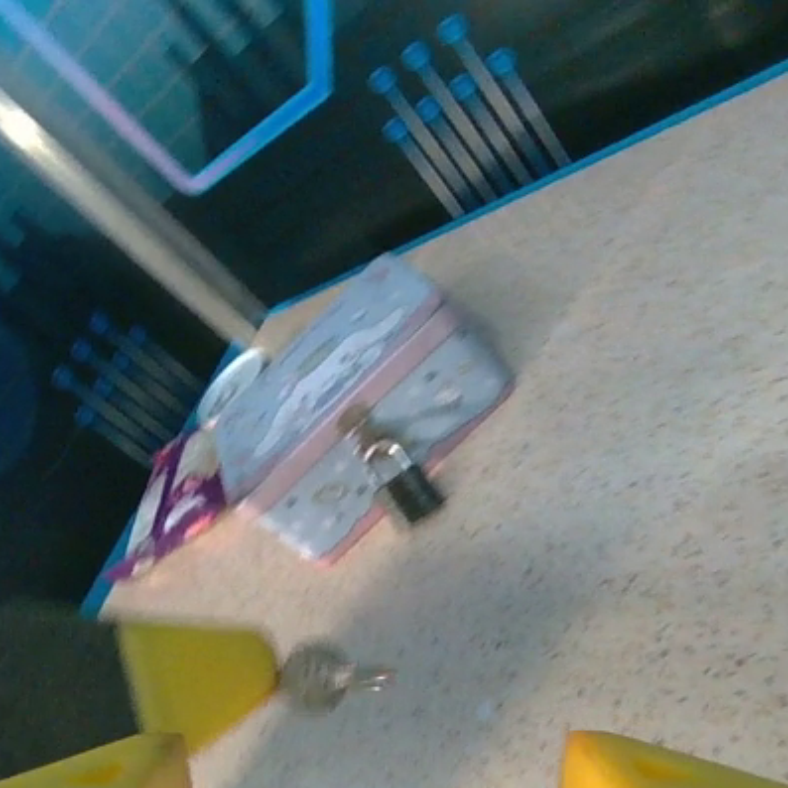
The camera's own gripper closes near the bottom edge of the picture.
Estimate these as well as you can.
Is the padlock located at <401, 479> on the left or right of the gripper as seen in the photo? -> right
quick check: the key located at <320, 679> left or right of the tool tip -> left
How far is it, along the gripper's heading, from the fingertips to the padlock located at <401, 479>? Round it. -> around 33 cm
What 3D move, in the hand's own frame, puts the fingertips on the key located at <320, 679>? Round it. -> 1 cm left, 5 cm down, 8 cm forward
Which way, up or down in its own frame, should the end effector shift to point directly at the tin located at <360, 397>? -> down
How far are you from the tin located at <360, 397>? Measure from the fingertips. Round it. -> around 36 cm
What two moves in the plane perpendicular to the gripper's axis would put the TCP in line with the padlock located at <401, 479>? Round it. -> 2 cm right, 12 cm down
